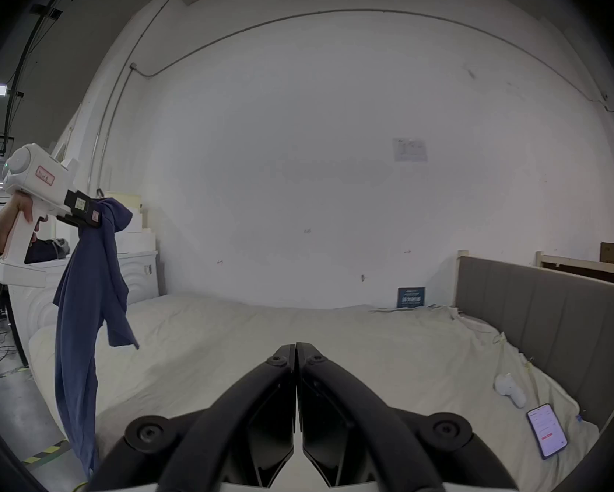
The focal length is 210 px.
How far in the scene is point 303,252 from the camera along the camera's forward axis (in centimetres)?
128.8

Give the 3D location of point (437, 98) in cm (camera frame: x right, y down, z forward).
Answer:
(92.3, -105.0, 105.7)

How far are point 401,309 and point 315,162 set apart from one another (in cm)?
101.9

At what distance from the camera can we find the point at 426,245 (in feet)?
3.71

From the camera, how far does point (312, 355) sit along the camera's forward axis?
8.7cm

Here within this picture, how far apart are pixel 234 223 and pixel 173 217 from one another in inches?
24.69

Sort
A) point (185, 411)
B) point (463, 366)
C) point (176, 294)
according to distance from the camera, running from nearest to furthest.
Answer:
point (185, 411) → point (463, 366) → point (176, 294)

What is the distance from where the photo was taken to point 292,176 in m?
1.29

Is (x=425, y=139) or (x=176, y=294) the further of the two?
(x=176, y=294)

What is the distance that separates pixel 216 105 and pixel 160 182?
850 millimetres

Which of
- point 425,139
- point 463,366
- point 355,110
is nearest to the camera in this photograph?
point 463,366

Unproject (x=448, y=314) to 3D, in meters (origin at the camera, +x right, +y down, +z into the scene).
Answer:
(0.721, 0.336, 0.868)

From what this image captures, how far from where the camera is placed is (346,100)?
47.30 inches

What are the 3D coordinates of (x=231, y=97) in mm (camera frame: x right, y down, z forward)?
(-606, -1238, 1383)

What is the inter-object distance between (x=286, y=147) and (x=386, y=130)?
2.167 ft

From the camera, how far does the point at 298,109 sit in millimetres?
1271

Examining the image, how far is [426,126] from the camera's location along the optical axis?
3.595ft

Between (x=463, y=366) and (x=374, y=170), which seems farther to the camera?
(x=374, y=170)

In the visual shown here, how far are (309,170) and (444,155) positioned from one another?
894mm

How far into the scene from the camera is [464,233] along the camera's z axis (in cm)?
106.9

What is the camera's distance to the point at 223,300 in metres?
1.41

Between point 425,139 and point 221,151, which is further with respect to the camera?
point 221,151

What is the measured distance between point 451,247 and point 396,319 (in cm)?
59.5
